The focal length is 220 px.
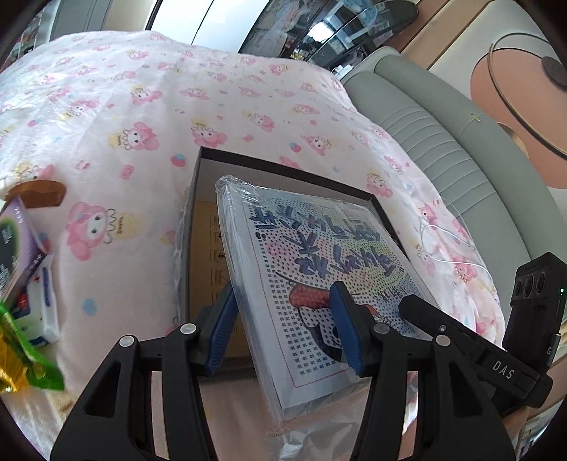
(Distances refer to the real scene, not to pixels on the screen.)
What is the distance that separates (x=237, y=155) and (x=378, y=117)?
2.891ft

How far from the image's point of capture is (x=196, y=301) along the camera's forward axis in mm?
213

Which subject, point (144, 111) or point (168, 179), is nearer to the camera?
point (168, 179)

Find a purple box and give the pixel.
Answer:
(13, 248)

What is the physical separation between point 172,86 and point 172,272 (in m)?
0.513

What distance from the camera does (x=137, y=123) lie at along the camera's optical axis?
314mm

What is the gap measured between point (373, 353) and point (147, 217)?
28.4 centimetres

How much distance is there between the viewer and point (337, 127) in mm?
614

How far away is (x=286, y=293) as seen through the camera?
4.49 inches

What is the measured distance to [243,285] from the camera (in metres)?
0.109

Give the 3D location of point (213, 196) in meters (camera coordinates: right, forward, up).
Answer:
(-0.095, 0.288, 0.047)

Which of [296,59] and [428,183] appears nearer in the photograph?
[428,183]

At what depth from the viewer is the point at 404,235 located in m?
0.443

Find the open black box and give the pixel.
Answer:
(198,198)

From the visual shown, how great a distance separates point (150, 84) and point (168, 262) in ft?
1.598

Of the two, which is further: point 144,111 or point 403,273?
point 144,111

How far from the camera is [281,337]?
0.096 metres

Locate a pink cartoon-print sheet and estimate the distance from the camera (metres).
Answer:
(141, 117), 0.325 metres

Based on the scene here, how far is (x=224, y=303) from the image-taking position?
0.314 feet

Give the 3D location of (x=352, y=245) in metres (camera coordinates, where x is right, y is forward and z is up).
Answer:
(0.056, 0.167, -0.012)
